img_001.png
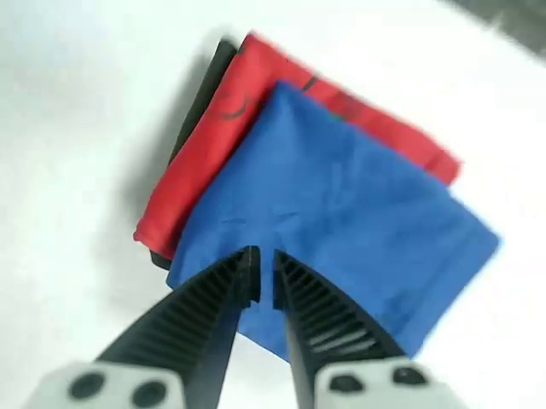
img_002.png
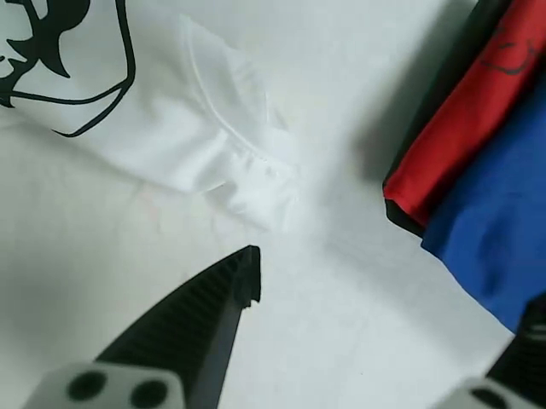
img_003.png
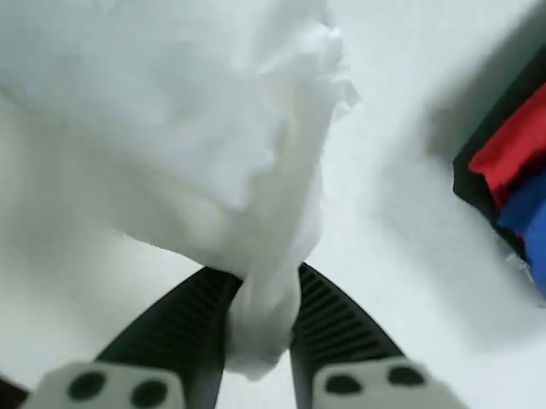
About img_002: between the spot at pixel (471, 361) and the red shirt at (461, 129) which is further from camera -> the spot at pixel (471, 361)
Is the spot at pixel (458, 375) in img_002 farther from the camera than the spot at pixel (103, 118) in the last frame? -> yes
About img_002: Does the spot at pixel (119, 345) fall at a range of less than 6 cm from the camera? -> no
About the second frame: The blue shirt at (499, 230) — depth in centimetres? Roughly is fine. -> 19 cm
